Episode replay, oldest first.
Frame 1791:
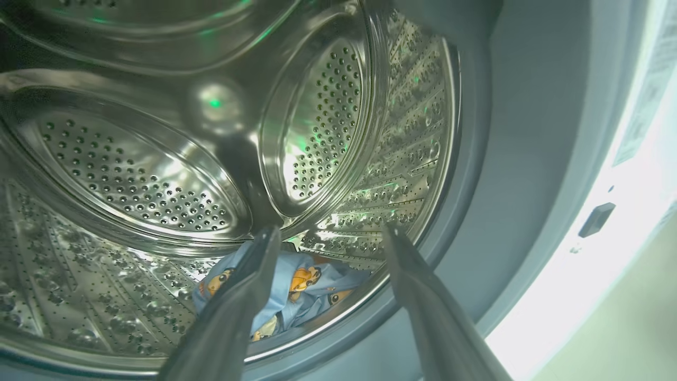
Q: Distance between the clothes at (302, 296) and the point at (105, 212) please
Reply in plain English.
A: Straight-line distance, the clothes at (302, 296) to the point at (105, 212): 35.4 cm.
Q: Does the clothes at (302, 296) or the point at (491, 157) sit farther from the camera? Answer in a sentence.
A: Comparing the clothes at (302, 296) with the point at (491, 157), the object at greater depth is the clothes at (302, 296).
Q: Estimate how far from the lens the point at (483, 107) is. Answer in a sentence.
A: Relative to the camera, the point at (483, 107) sits at a depth of 13.2 cm.
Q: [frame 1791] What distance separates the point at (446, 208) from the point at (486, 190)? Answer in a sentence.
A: The point at (486, 190) lies at a distance from the point at (446, 208) of about 4.6 cm.
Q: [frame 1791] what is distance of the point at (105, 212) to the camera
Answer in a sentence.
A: From where the picture was taken, the point at (105, 212) is about 39.2 cm away.
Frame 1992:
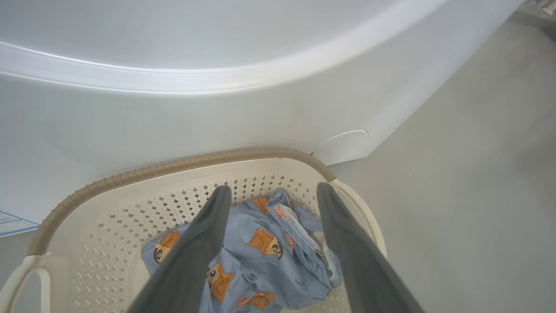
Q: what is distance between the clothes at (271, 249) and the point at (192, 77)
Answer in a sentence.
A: The actual distance between the clothes at (271, 249) and the point at (192, 77) is close to 21.5 cm.
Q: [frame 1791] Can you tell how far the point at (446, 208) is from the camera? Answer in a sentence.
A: The range from the camera to the point at (446, 208) is 19.1 cm.
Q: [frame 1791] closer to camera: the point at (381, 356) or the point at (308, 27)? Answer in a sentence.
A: Comparing the point at (381, 356) with the point at (308, 27), the nearer to the camera is the point at (381, 356).
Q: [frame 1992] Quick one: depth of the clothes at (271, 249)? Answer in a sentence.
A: From the lens, the clothes at (271, 249) are about 27.2 cm away.
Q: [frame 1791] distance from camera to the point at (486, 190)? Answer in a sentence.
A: Measured from the camera, the point at (486, 190) is 14.8 cm away.
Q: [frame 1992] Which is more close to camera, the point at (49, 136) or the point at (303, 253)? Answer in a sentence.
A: Of the point at (49, 136) and the point at (303, 253), the camera is closer to the point at (49, 136).
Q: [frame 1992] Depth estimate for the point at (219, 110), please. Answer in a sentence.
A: From where the picture was taken, the point at (219, 110) is about 18.9 cm away.
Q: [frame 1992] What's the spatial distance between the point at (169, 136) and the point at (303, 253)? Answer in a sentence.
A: Between the point at (169, 136) and the point at (303, 253), the distance is 21.1 cm.
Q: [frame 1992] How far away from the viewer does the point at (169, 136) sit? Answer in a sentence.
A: The point at (169, 136) has a depth from the camera of 19.4 cm.
